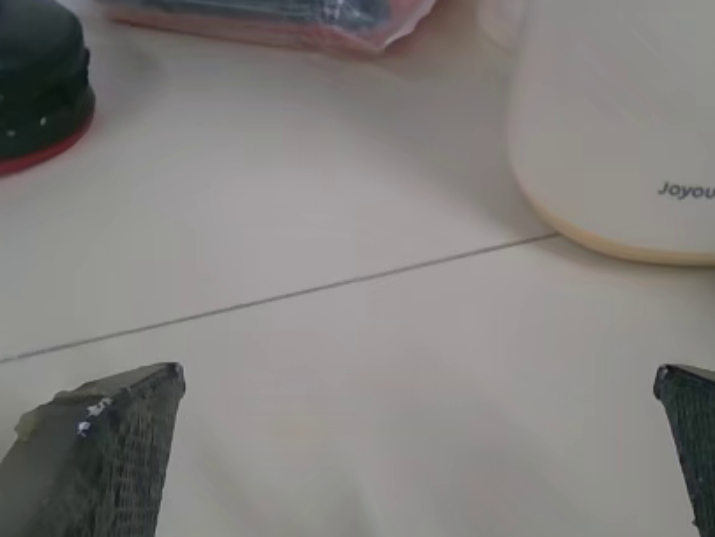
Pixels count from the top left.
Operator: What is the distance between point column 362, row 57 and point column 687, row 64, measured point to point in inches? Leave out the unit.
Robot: 9.6
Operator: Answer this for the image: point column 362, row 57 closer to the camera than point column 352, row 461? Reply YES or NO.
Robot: NO
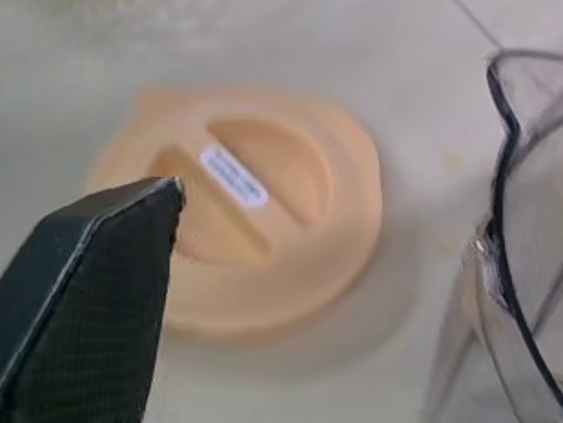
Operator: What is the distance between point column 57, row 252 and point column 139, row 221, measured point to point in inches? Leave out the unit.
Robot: 0.6
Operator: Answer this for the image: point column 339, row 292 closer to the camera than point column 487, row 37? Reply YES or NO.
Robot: YES
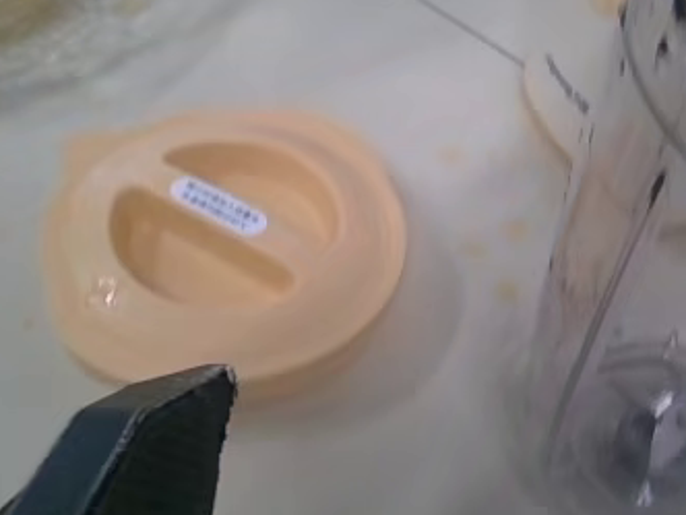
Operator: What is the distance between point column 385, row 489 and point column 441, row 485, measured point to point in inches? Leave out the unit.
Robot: 0.7
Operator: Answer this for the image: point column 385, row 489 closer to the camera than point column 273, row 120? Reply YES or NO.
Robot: YES
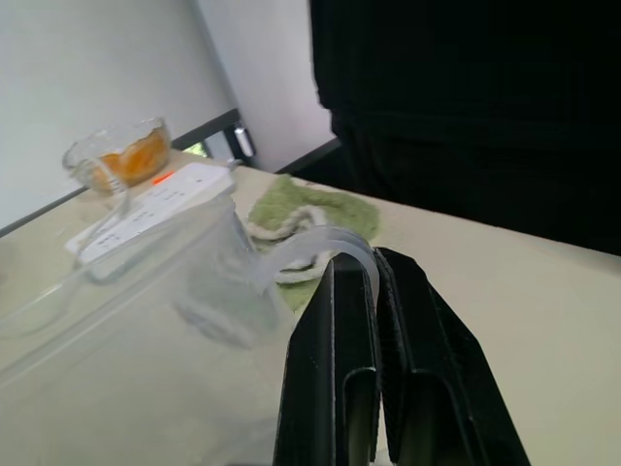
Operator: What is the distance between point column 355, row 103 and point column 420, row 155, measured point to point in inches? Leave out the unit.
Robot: 3.2
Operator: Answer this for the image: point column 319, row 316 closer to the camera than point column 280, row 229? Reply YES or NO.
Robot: YES
